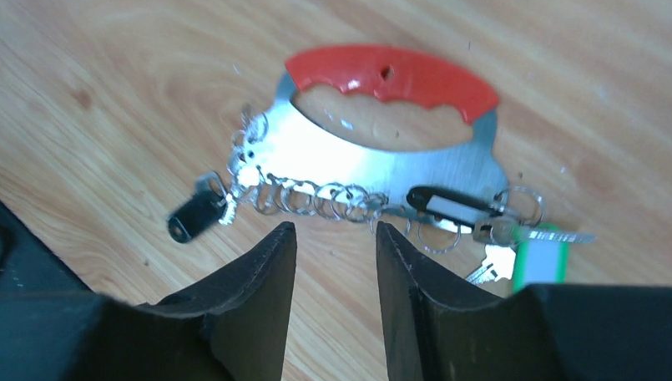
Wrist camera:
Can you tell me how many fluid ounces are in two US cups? 16 fluid ounces
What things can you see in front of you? A red-handled metal tool, several metal rings, some keys, and black and green tags on a wooden surface.
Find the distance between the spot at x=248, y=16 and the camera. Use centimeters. It's about 21.8 centimetres away.
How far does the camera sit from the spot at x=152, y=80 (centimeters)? Roughly 24.0 centimetres from the viewpoint.
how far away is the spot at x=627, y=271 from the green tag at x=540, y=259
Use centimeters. It's about 4.4 centimetres.
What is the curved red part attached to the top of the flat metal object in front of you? A handle
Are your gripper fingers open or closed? Open
